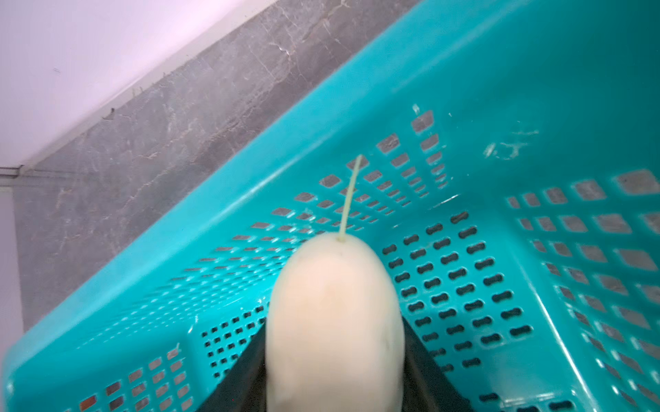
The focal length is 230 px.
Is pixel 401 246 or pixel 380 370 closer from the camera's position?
pixel 380 370

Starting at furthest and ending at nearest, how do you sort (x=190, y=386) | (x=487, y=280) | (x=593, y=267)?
(x=190, y=386), (x=487, y=280), (x=593, y=267)

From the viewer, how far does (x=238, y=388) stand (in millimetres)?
60

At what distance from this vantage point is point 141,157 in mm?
269

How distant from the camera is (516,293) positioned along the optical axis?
12.5cm

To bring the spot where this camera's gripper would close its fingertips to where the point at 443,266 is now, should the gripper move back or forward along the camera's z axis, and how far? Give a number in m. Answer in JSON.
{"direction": "forward", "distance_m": 0.044}

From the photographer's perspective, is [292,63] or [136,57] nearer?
[292,63]

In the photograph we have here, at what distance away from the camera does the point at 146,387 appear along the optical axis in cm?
18.9

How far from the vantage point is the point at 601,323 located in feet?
0.307

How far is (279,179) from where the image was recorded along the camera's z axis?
65 mm

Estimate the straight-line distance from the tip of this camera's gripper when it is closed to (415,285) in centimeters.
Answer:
7.3

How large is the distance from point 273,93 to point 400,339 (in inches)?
7.26

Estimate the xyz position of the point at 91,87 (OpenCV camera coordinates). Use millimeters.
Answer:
(-310, -132, 297)

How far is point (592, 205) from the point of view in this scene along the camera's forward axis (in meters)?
0.072

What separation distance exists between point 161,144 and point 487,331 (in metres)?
0.326

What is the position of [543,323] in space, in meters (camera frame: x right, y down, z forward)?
(0.108, 0.061, 0.120)

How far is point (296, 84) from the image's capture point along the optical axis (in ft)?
0.599

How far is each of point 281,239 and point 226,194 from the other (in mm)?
46

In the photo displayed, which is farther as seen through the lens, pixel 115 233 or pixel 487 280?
pixel 115 233

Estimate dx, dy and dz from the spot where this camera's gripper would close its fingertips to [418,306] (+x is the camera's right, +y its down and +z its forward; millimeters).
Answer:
(55, 14, 53)

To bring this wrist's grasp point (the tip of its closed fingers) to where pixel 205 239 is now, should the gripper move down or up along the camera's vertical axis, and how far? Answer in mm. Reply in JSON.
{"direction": "up", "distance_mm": 37}

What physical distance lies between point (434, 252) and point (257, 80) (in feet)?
0.615

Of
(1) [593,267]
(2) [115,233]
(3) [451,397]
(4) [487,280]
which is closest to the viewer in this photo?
(3) [451,397]

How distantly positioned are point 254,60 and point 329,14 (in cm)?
7.3

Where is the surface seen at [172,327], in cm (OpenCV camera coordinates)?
(-14.0, 10.5, 20.2)

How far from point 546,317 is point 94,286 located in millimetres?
212

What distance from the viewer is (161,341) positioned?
0.663ft
